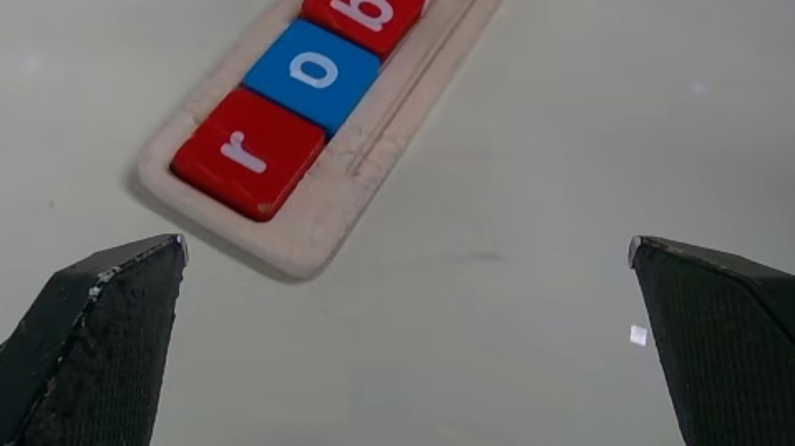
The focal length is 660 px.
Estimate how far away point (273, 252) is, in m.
0.166
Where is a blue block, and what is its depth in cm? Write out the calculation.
Location: (311, 72)
Edges: (270, 47), (359, 100)
Apparent size = sqrt((359 - 270)^2 + (100 - 47)^2) = 104 px
Actual size: about 3.1 cm
Depth = focal length * actual size / apparent size = 660 * 3.1 / 104 = 19.7 cm
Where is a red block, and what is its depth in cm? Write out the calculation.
Location: (248, 155)
Edges: (200, 125), (298, 180)
Apparent size = sqrt((298 - 200)^2 + (180 - 125)^2) = 112 px
Actual size: about 3.1 cm
Depth = focal length * actual size / apparent size = 660 * 3.1 / 112 = 18.3 cm
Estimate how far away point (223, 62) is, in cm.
19.2
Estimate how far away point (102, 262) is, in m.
0.083
